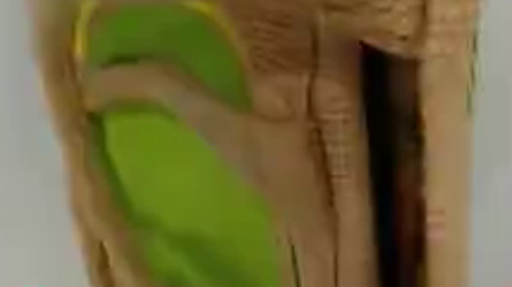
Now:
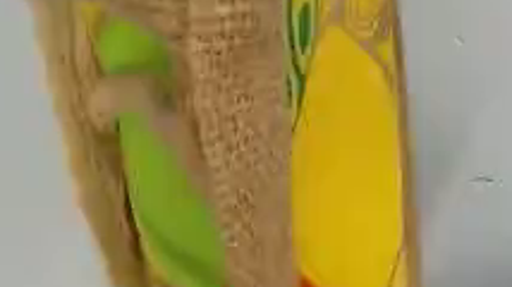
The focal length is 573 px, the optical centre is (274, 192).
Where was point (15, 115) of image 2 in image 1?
out of view
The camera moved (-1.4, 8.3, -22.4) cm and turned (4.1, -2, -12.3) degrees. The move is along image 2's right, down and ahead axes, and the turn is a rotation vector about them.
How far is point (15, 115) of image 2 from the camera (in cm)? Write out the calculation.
In image 1: out of view, so can't triangulate
Depth by eye ~ 61.7 cm
